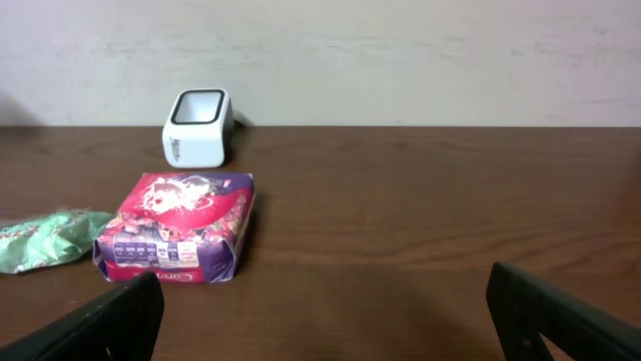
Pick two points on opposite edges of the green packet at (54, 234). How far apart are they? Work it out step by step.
True size ≈ 5.1 cm
Edge pixels: (50, 214), (60, 263)
Size in the image = √((60 - 50)² + (263 - 214)²) = 50 px
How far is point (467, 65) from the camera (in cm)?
52.7
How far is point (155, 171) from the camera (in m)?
0.481
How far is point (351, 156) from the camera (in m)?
0.500
